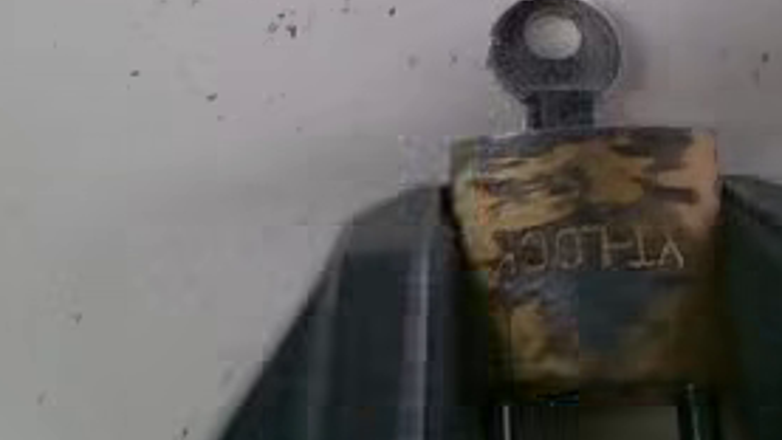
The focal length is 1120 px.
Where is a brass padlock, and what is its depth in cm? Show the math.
Location: (591, 224)
Opposite edges: (486, 313), (717, 308)
Apparent span = √((717 − 486)² + (313 − 308)²) = 231 px
Physical span ≈ 1.8 cm
Distance from the camera = focal length × physical span ÷ apparent span = 1120 × 1.8 ÷ 231 = 8.7 cm
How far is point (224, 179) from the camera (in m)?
0.110
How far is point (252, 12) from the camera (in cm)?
11.7
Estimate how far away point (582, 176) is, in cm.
9.1
